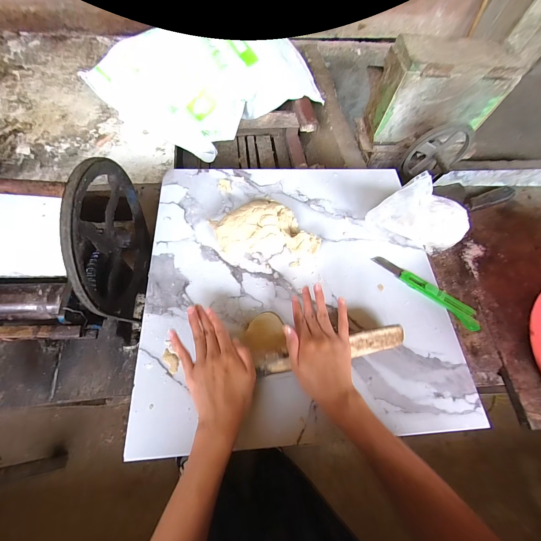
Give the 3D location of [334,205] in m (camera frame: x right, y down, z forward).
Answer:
(0.128, -0.130, 0.539)

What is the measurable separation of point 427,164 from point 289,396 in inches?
33.88

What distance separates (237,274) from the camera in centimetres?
45.9

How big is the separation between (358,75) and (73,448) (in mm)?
2079

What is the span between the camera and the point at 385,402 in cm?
38.5

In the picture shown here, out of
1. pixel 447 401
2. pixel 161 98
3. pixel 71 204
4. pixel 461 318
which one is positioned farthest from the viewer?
pixel 161 98

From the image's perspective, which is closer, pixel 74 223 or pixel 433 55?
pixel 74 223

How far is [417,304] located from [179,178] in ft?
1.641

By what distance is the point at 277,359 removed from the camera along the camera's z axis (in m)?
0.365

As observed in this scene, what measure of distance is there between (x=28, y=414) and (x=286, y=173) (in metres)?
1.277

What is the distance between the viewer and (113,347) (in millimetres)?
599

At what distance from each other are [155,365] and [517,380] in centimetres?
55.0

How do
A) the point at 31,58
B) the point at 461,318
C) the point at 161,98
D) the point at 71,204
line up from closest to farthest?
1. the point at 71,204
2. the point at 461,318
3. the point at 161,98
4. the point at 31,58

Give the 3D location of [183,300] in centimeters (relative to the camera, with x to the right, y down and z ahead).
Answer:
(-14.0, 4.8, 43.4)

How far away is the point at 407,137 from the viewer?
2.866 feet

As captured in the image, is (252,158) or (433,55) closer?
(433,55)

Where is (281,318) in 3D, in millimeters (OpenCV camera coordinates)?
(17, 76, 425)

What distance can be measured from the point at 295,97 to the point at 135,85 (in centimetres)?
50.1

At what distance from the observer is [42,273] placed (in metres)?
0.446

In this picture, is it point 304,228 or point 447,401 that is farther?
point 304,228

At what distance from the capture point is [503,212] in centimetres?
57.0

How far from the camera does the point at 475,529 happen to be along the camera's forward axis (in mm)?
257

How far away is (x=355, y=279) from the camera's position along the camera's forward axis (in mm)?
468
